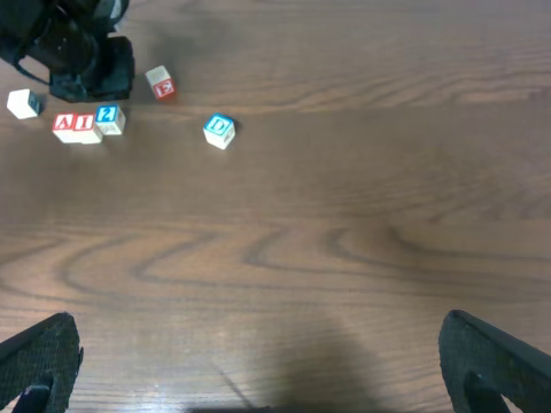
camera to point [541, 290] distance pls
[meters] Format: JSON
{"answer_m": 0.421}
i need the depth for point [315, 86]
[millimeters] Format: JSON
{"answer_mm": 549}
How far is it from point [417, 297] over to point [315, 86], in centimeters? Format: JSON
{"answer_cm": 32.1}
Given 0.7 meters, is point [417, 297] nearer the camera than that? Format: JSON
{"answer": true}
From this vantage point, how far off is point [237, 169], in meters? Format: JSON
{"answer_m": 0.495}
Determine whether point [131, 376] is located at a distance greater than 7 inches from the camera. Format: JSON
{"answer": true}
